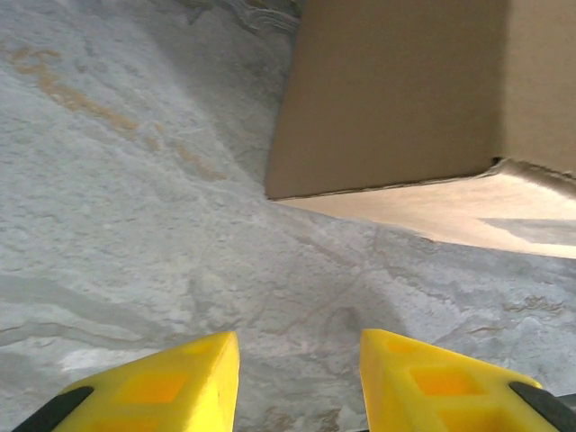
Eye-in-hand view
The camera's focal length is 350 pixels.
Relative to the hand, does the tape-glossed brown cardboard box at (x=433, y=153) fall on the left or right? Tell me briefly.
Right, no doubt.
How far is the tape-glossed brown cardboard box in front of your fingers, counting only the direction they point? [cm] Tell me briefly.
Around 1.3 centimetres forward.
